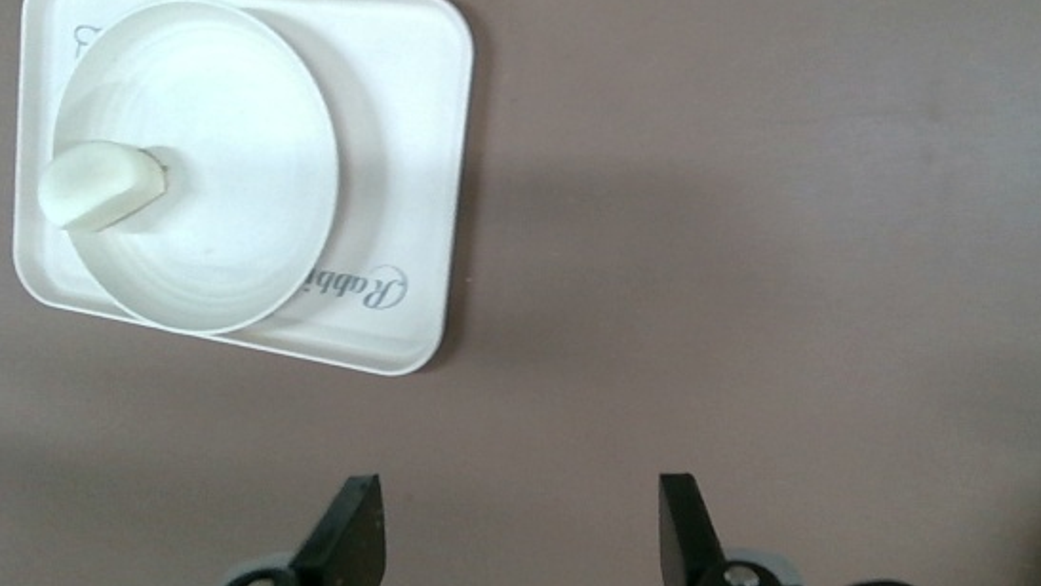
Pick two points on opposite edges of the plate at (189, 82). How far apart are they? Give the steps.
Actual span: about 20.1 cm
Edges: (167, 0), (229, 329)
Span in pixels = sqrt((229 - 167)^2 + (329 - 0)^2) = 335 px
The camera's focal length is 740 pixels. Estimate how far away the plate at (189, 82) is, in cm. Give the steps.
Distance = focal length * actual span / span in pixels = 740 * 20.1 / 335 = 44.4 cm
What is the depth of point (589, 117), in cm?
40.3
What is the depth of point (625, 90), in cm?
39.7
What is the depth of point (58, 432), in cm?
50.5
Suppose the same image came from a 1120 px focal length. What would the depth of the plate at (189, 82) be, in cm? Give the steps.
Distance = focal length * actual span / span in pixels = 1120 * 20.1 / 335 = 67.2 cm
